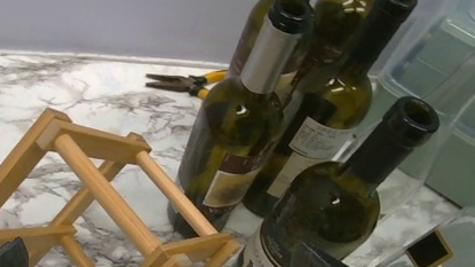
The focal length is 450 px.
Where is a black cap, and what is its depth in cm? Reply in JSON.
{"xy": [291, 14], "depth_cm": 30.2}
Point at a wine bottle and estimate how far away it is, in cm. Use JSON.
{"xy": [329, 209], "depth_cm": 33.0}
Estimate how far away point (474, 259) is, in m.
0.35
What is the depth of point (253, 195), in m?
0.54
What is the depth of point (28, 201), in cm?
51.2
